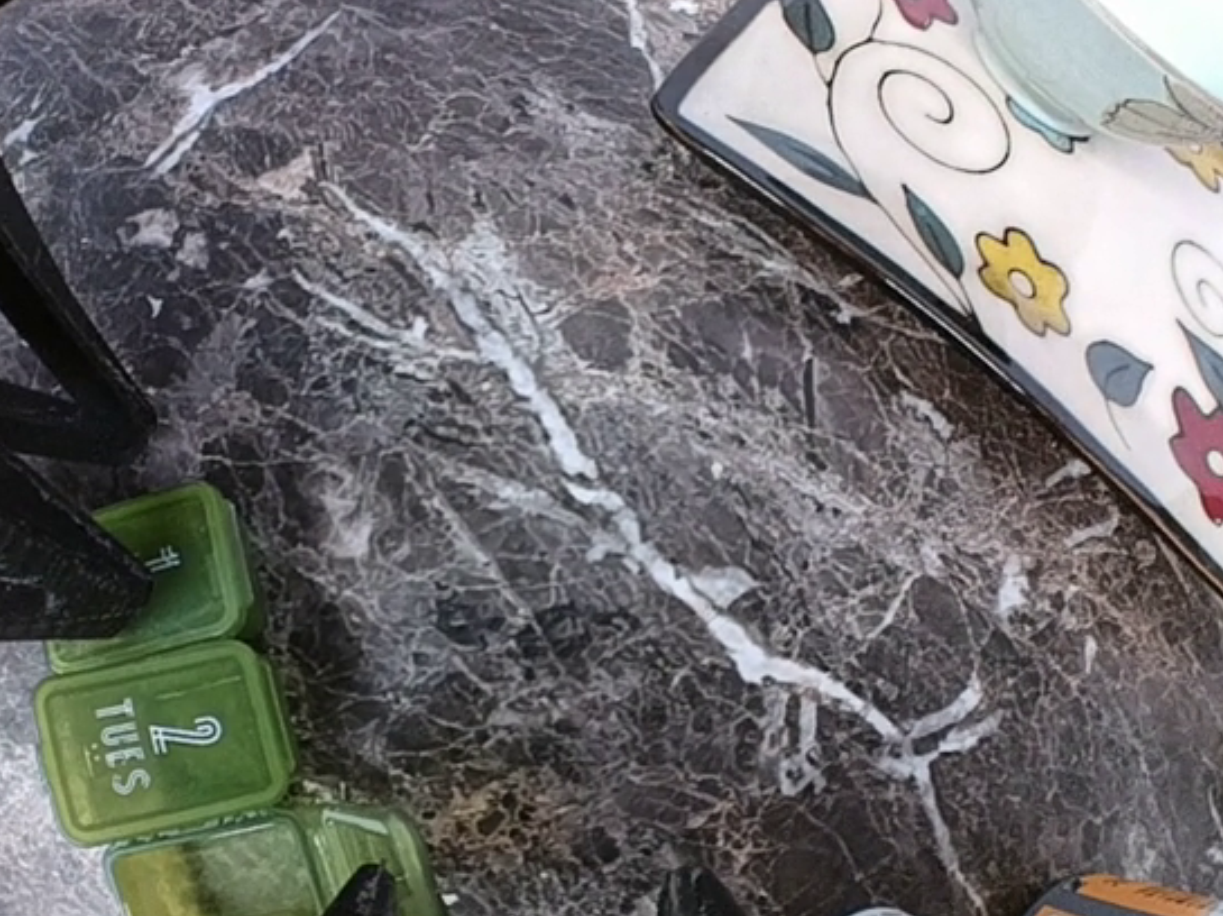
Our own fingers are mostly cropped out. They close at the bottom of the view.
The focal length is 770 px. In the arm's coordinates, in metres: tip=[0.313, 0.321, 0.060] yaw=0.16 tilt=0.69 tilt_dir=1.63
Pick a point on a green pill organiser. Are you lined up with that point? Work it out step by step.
Green pill organiser: at (162, 744)
Where the gripper would land if lowered vertically: (516, 839)
Error right in the picture ≈ -0.058 m
Error up in the picture ≈ 0.018 m
Picture right, in the arm's axes = (cos(yaw), sin(yaw)) = (cos(0.16), sin(0.16)) = (0.987, 0.159)
Picture up, in the arm's axes = (-sin(yaw), cos(yaw)) = (-0.159, 0.987)
Move = error right × picture right + error up × picture up = -0.058 × (0.987, 0.159) + 0.018 × (-0.159, 0.987) = (-0.060, 0.009) m
Target = tip + move = (0.313, 0.321) + (-0.060, 0.009) = (0.253, 0.330) m
Length of the move = √((-0.060)² + 0.009²) = 0.061 m
Lined up (within 0.02 m)? 0.061 ≥ 0.02, so no
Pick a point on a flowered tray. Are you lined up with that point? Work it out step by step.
Flowered tray: at (1100, 268)
Where the gripper would land if lowered vertically: (516, 839)
Error right in the picture ≈ 0.166 m
Error up in the picture ≈ 0.135 m
Picture right, in the arm's axes = (cos(yaw), sin(yaw)) = (cos(0.16), sin(0.16)) = (0.987, 0.159)
Picture up, in the arm's axes = (-sin(yaw), cos(yaw)) = (-0.159, 0.987)
Move = error right × picture right + error up × picture up = 0.166 × (0.987, 0.159) + 0.135 × (-0.159, 0.987) = (0.142, 0.160) m
Target = tip + move = (0.313, 0.321) + (0.142, 0.160) = (0.455, 0.481) m
Length of the move = √(0.142² + 0.160²) = 0.214 m
Lined up (within 0.02 m)? 0.214 ≥ 0.02, so no
